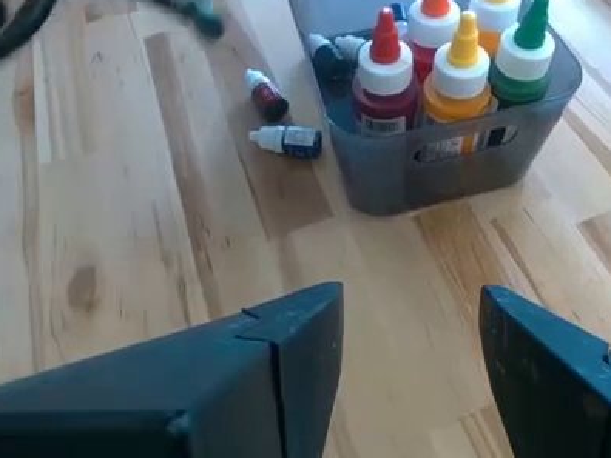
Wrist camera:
Input: How much approach distance remains between the fingertips and the bin near x=431, y=108? Measure in cm. A rough figure will do.
Output: ~15 centimetres
Input: What two moves in the plane perpendicular to the gripper's axis would put the TCP in line with the bin near x=431, y=108? Measure in cm. A rough figure will do.
Output: right: 2 centimetres, up: 2 centimetres
